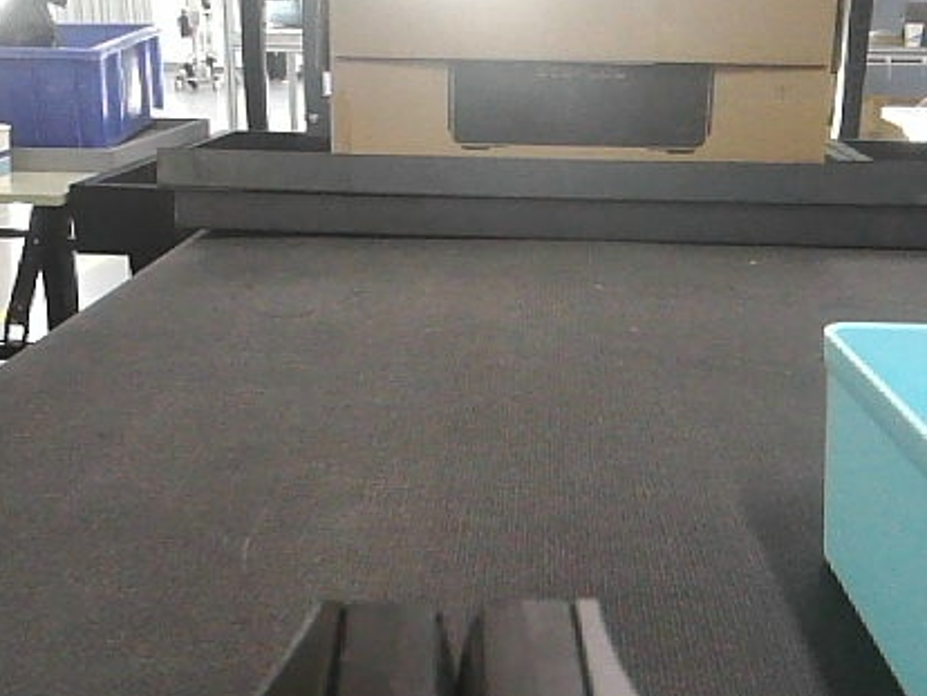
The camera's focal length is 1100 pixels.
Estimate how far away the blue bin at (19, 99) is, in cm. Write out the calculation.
Real span ~ 13.1 cm
Edge pixels: (19, 48), (19, 146)
Span in the image = 146 - 48 = 98 px
Depth = focal length * real span / span in the image = 1100 * 13.1 / 98 = 147.0 cm
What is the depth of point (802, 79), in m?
0.983
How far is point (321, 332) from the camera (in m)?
0.758
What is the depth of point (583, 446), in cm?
57.1
